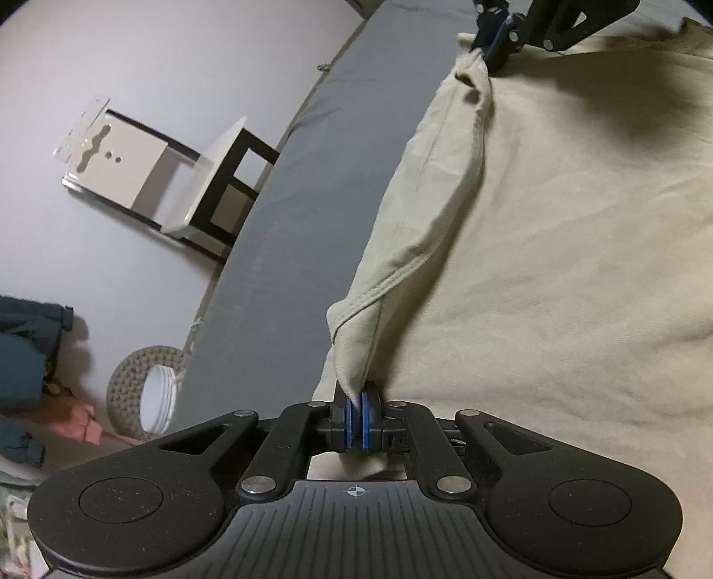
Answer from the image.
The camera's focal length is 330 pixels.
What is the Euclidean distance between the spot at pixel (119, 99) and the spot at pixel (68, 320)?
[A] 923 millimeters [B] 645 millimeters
A
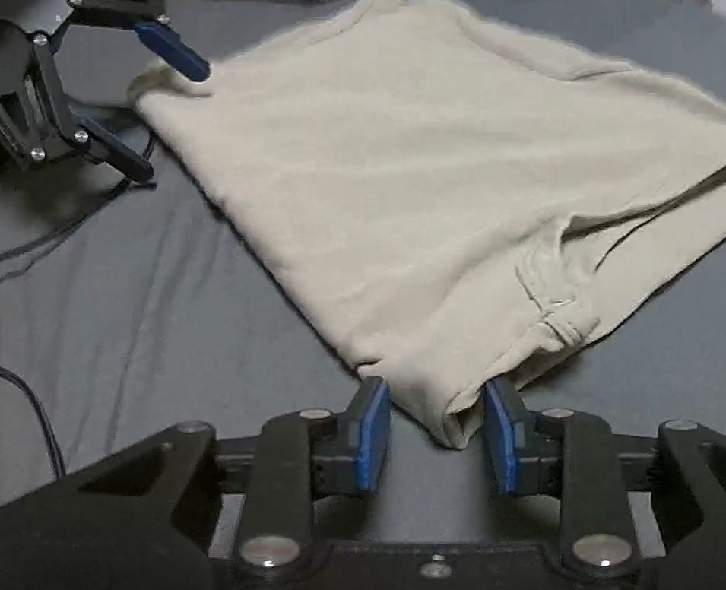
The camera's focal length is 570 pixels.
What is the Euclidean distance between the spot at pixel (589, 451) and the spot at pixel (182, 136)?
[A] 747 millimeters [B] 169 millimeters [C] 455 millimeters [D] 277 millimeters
D
